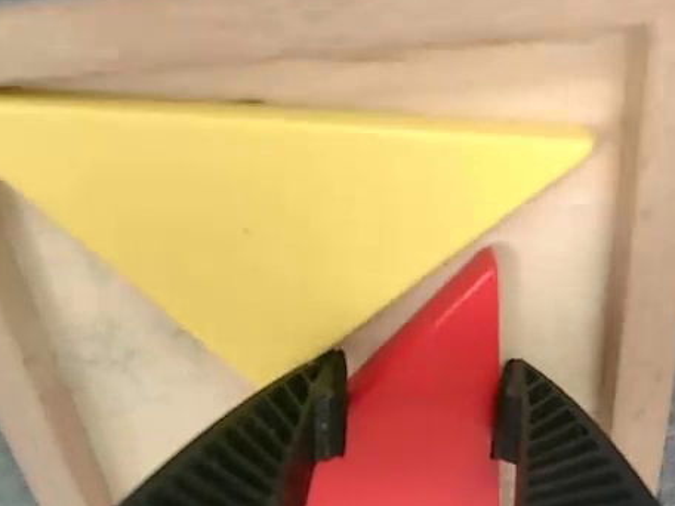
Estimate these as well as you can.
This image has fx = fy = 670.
> Depth reading at the point at (x=583, y=156)? Answer in cm. Return JSON.
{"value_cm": 8.9}
> What distance is there between the point at (x=344, y=126) and the point at (x=583, y=156)? Answer in cm. Return JSON.
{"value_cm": 3.3}
> How far from the camera would you say the point at (x=669, y=178) is? Answer in cm. Return JSON.
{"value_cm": 9.2}
> How far off is the point at (x=11, y=98) from whoever took this picture? Answer in cm. Return JSON.
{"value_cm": 9.7}
> Please report the distance between the lens and the point at (x=302, y=247). Answer in cm. Return JSON.
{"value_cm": 10.2}
> distance camera the point at (x=467, y=401)
Answer in cm. Return JSON.
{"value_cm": 11.3}
